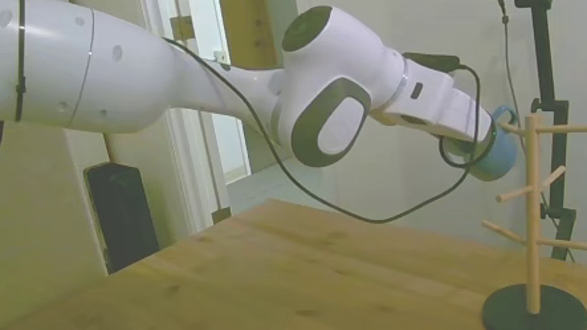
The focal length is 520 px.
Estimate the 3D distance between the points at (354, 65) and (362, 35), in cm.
3.6
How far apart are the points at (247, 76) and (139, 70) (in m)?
0.209
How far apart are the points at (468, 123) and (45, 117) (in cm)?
44.5
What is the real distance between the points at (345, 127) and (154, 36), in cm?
22.1
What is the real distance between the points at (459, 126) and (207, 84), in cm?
30.3
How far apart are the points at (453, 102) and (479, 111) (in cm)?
3.8
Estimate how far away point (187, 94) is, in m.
0.586
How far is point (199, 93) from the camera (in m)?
0.600
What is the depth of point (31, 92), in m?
0.405
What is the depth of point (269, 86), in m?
0.640
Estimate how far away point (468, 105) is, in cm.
62.7
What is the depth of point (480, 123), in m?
0.641
